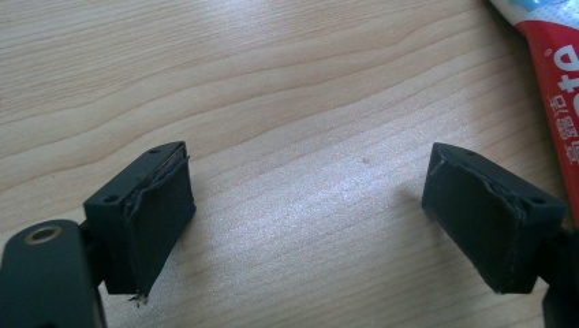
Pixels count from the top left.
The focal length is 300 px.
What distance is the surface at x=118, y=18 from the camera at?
roughly 14.1 cm
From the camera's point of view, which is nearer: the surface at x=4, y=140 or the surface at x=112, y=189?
the surface at x=112, y=189
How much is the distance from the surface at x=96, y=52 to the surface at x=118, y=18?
roughly 2.2 cm
